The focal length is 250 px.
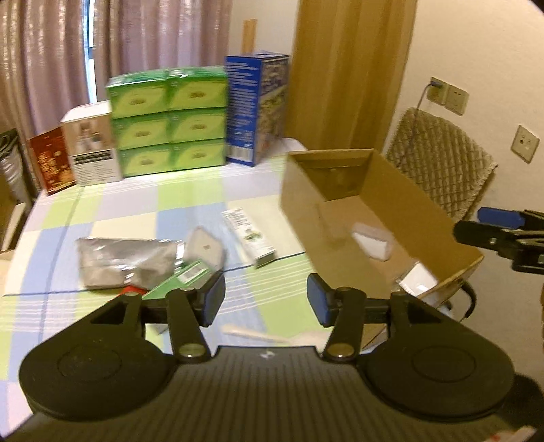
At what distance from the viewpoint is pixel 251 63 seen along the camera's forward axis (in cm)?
46.6

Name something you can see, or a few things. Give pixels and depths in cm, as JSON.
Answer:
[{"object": "blue box", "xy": [255, 108], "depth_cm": 53.2}, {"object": "padded chair", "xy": [438, 163], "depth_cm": 68.7}, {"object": "long white-and-green carton", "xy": [250, 238], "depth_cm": 41.2}, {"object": "silver foil pouch", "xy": [125, 260], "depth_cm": 32.2}, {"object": "checked tablecloth", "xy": [135, 211], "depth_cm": 46.6}, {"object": "white box", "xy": [91, 146], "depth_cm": 45.1}]

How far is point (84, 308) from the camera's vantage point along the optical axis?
0.956ft

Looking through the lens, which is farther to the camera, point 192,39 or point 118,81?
point 192,39

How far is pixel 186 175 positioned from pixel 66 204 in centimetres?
30.8

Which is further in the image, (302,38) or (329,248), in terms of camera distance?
(302,38)

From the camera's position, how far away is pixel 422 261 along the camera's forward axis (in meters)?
0.409

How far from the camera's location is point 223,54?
1225mm

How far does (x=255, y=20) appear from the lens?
768mm

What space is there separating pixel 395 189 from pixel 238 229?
1.033 ft

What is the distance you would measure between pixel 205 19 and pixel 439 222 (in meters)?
1.411

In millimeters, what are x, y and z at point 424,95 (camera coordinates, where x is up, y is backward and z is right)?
(440, -718, 572)

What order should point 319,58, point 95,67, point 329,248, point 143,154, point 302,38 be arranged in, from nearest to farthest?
point 329,248
point 143,154
point 302,38
point 319,58
point 95,67

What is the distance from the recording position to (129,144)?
1.618 ft

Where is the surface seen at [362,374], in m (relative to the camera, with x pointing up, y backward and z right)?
(-0.039, -0.051, 0.023)

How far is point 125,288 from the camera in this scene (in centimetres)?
31.4

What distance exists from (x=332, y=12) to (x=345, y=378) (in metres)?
0.825

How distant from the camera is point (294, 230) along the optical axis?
46.7 cm
